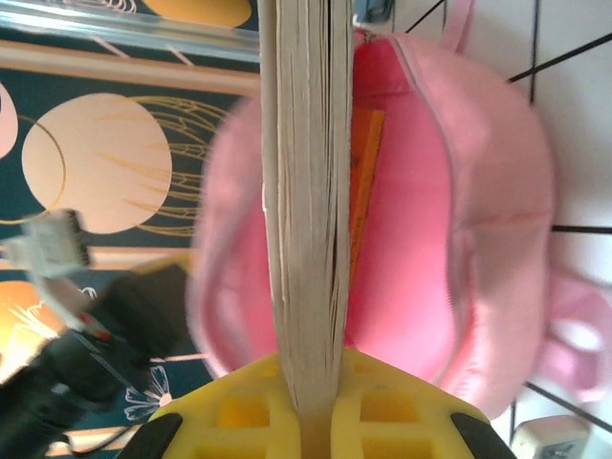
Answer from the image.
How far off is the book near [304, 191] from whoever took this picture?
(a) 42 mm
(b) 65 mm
(b)
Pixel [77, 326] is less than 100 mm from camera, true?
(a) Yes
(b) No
(b)
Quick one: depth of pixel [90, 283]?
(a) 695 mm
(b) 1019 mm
(a)
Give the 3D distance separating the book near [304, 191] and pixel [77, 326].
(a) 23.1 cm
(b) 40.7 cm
(a)
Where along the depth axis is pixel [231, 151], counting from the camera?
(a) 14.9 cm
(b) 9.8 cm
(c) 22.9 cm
(c)
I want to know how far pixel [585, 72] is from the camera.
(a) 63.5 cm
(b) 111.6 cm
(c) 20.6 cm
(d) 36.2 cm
(c)
